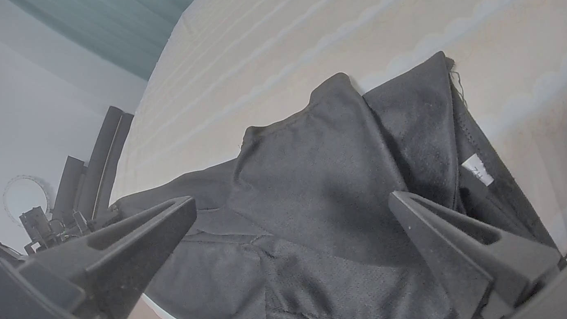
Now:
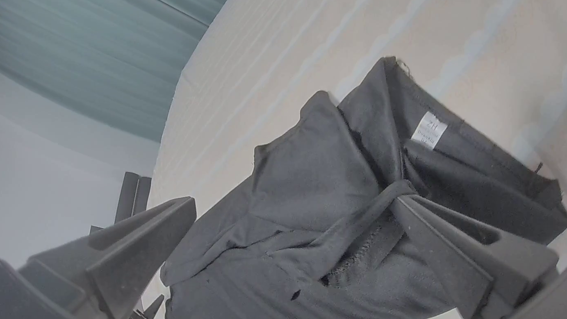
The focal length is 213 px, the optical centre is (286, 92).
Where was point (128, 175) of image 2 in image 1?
[111, 109]
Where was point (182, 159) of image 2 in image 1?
[164, 108]
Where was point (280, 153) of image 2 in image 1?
[277, 141]
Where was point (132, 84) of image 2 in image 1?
[129, 17]
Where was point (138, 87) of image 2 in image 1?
[135, 22]
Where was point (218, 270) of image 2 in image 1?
[181, 246]
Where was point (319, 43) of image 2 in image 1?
[347, 18]
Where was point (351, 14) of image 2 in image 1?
out of view
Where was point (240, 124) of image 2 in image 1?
[232, 88]
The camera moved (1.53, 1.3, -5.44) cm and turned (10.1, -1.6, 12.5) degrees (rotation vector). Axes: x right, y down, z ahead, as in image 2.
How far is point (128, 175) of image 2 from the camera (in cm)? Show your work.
Match in image 1: (111, 109)
Lens distortion: too large to triangulate
Depth ≈ 181.6 cm
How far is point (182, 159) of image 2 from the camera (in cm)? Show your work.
Match in image 1: (164, 108)
Lens distortion: too large to triangulate
Depth ≈ 62.3 cm
